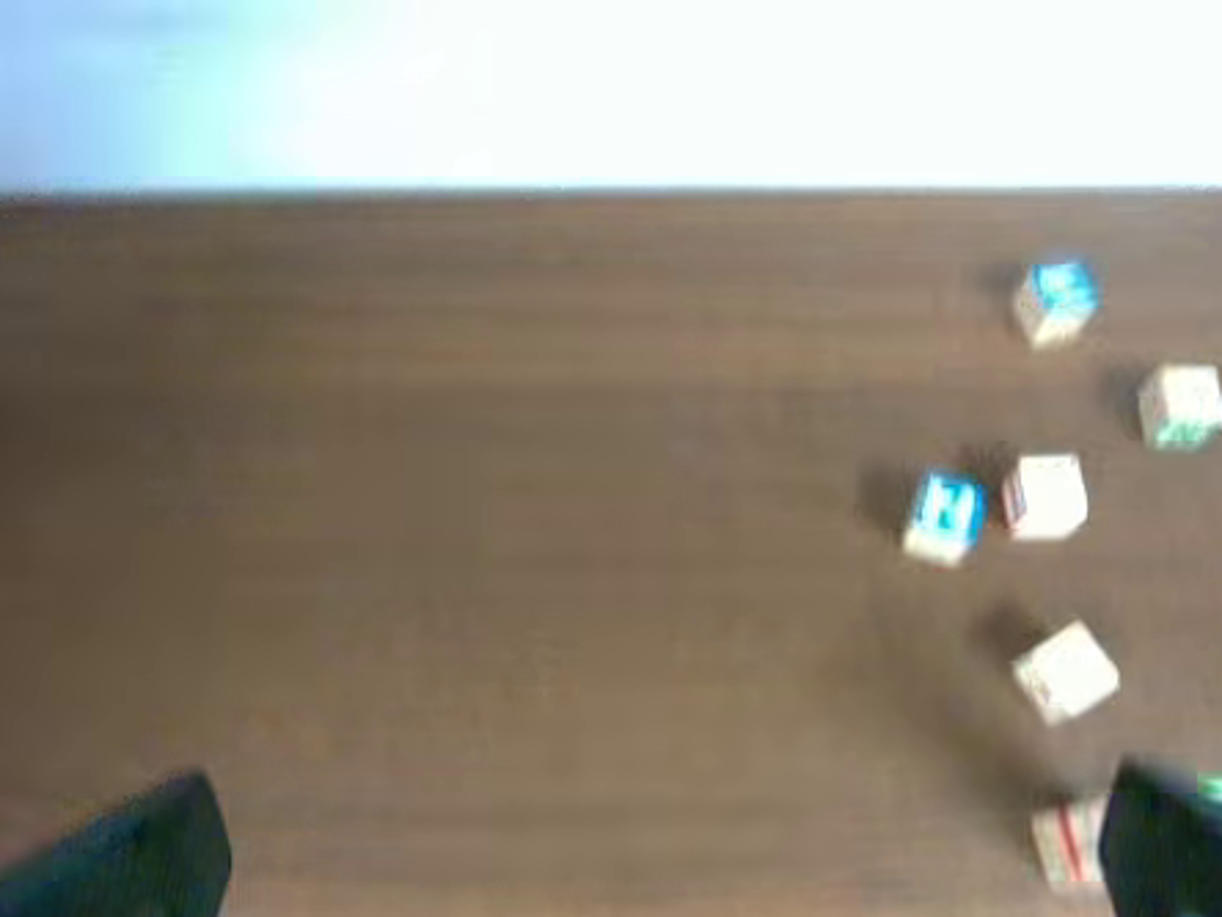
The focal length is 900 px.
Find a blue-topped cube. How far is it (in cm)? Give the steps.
Position in the image: (948, 519)
Endpoints: (933, 563), (960, 476)
Span in pixels = √((960 - 933)² + (563 - 476)²) = 91 px
Actual span ≈ 4.8 cm
Depth = focal length × actual span / span in pixels = 900 × 4.8 / 91 = 47.5 cm
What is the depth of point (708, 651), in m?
0.454
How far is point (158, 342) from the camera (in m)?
0.534
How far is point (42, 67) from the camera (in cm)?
50.1
